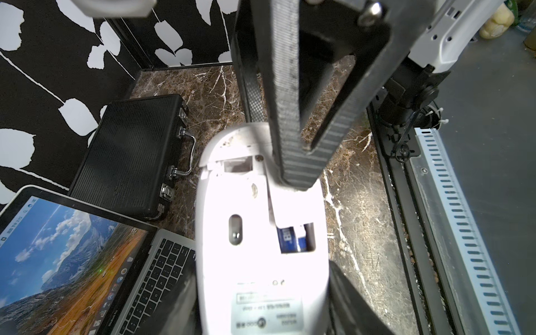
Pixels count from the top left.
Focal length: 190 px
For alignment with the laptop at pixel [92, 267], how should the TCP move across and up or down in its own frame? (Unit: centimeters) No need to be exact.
left by 28, then down by 19
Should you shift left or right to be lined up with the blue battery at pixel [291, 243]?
right
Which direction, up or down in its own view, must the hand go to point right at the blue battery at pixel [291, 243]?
up
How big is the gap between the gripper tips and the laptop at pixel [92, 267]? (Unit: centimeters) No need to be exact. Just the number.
37
